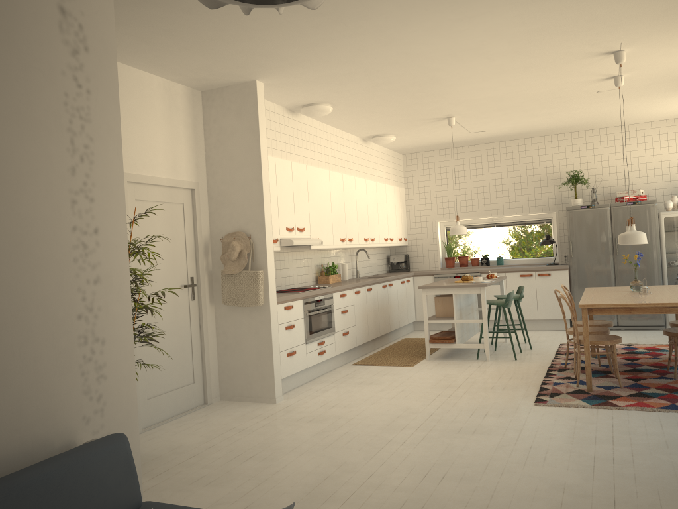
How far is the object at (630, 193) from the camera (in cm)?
823.2
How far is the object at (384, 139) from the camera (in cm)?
823.2
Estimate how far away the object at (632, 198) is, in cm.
822.7
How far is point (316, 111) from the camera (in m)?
6.295
